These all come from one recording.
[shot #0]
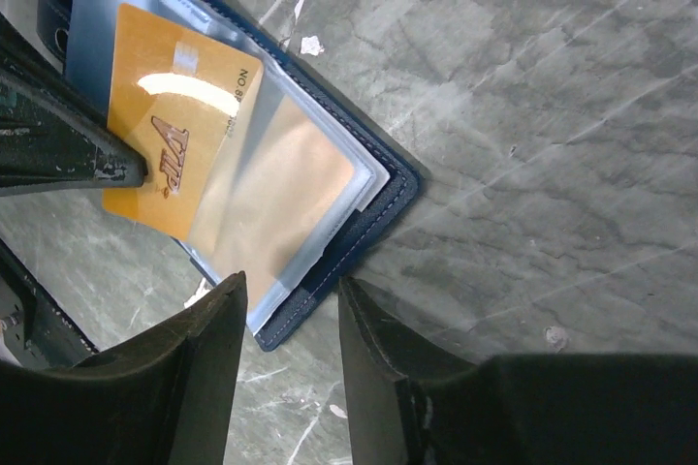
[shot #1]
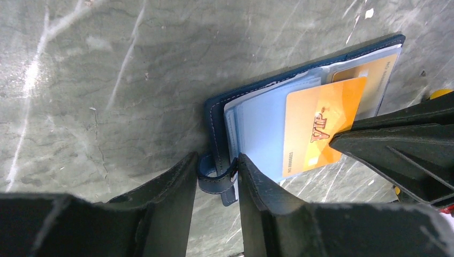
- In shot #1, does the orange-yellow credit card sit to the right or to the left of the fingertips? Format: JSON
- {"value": "right"}
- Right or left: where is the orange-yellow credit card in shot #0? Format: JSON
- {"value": "left"}
